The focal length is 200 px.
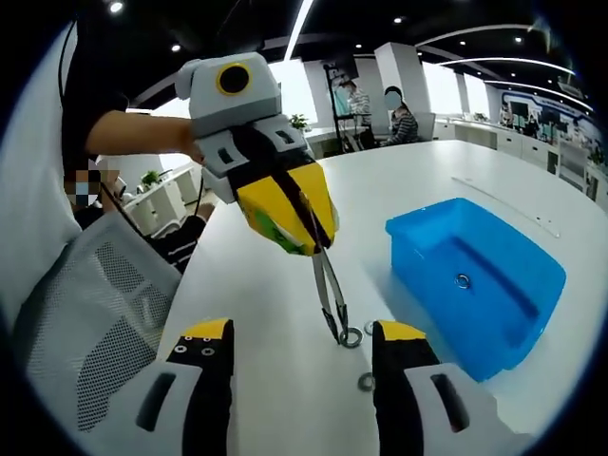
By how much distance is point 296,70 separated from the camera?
332.8 cm

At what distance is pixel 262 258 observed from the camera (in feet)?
0.870

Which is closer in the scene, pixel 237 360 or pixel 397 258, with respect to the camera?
pixel 237 360

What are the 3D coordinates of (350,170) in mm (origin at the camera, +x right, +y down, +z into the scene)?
(125, -171, 531)

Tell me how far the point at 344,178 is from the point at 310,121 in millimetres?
4114

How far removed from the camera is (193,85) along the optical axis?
105 mm

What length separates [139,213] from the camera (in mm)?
2548

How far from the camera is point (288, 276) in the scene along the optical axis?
0.732 feet

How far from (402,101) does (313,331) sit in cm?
223.2

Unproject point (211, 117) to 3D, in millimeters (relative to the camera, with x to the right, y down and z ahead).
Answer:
(-73, -90, 127)

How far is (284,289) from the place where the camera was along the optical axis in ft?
0.682

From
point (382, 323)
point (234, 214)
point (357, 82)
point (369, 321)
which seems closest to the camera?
point (382, 323)

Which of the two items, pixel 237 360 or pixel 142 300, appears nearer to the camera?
pixel 237 360

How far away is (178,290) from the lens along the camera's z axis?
0.238 meters

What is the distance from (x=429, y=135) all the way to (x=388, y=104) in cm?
59.0

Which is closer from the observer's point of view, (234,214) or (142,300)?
(142,300)

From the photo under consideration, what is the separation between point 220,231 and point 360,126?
2.191 metres

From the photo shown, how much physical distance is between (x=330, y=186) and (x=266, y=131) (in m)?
0.323

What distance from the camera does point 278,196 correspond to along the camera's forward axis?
0.097m

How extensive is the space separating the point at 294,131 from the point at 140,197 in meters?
3.499

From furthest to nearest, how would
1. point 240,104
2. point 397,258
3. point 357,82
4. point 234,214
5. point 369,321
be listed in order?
point 357,82 → point 234,214 → point 397,258 → point 369,321 → point 240,104

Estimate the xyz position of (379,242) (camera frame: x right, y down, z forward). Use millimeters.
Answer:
(93, 13, 238)

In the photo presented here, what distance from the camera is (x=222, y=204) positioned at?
531 millimetres
